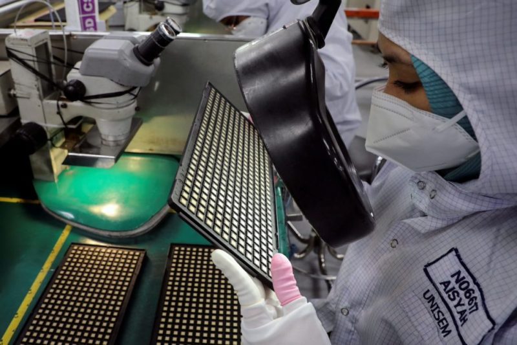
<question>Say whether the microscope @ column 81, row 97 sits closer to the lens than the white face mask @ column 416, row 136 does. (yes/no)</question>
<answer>no</answer>
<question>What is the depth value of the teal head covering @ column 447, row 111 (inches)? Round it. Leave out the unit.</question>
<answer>24</answer>
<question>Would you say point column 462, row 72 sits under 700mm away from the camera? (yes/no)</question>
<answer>yes</answer>
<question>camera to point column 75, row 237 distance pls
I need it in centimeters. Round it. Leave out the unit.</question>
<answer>90</answer>
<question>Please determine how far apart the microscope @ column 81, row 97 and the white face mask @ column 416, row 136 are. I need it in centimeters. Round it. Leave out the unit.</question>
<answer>52</answer>
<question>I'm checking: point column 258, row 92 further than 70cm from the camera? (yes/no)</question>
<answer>no</answer>
